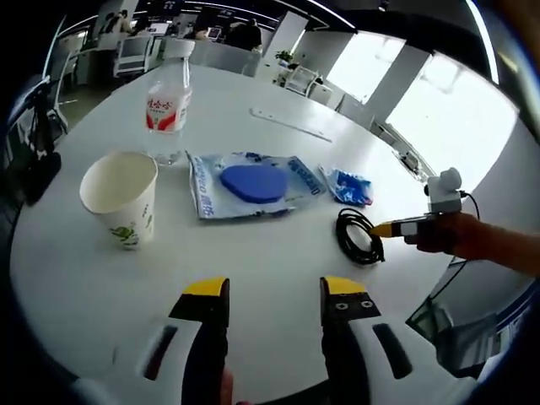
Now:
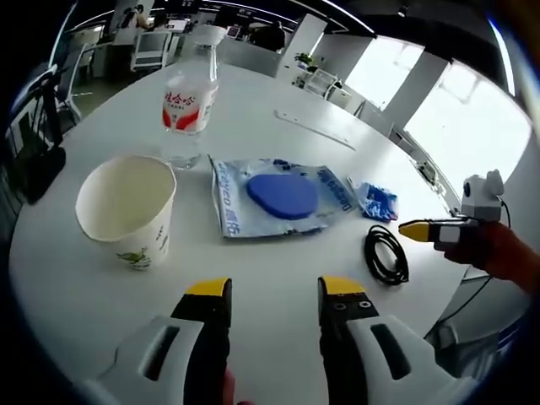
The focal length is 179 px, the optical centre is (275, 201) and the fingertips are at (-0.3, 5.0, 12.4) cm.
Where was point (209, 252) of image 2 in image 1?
[188, 232]
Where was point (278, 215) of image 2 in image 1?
[249, 200]
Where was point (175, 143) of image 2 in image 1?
[158, 142]
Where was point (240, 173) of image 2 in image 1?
[215, 165]
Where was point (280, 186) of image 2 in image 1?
[251, 175]
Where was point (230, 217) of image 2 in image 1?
[205, 202]
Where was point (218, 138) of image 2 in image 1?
[197, 135]
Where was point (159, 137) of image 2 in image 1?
[143, 137]
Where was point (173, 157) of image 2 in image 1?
[156, 155]
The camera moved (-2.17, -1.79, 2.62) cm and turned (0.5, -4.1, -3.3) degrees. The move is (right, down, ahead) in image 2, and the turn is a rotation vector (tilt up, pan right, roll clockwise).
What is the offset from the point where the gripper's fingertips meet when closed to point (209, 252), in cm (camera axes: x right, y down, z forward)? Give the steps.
Same point in image 1: (188, 232)
Lens distortion: small
With the camera's turn undone = (188, 232) rotated by (-0.5, 4.1, 3.3) degrees = (202, 228)
Disparity in y = 228 - 252 = -24 px
Pixels from centre = 228 - 201 = 27 px
Depth = (focal length * move down - pixels from centre * move ahead) / disparity = (179 * (-1.79) - 27 * 2.62) / (-24) = (-320.41 - 70.74) / (-24) = -391.15 / (-24) = 16.3 cm
Right of the camera: about -6.5 cm
Down from the camera: about 5.1 cm
Offset = (right, down, depth) - fingertips = (-6.5, 5.1, 16.3) - (-0.3, 5.0, 12.4) = (-6.2, 0.1, 3.9) cm
Is that point where the fingertips would close? no
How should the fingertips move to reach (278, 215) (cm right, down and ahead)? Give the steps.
Same point in image 1: (249, 200)
Lens distortion: small
With the camera's turn undone = (249, 200) rotated by (-0.5, 4.1, 3.3) degrees = (262, 200)
Disparity in x = 262 - 278 = -16 px
Pixels from centre = 262 - 275 = -13 px
Depth = (focal length * move right - pixels from centre * move ahead) / disparity = (179 * (-2.17) - (-13) * 2.62) / (-16) = (-388.43 - (-34.06)) / (-16) = -354.37 / (-16) = 22.1 cm
Right of the camera = (x - centre x) * depth / focal length = (278 - 275) * 22.1 / 179 = 0.4 cm
Down from the camera = (y - centre y) * depth / focal length = (215 - 201) * 22.1 / 179 = 1.7 cm
Offset = (right, down, depth) - fingertips = (0.4, 1.7, 22.1) - (-0.3, 5.0, 12.4) = (0.7, -3.3, 9.7) cm
Is that point where the fingertips would close? no
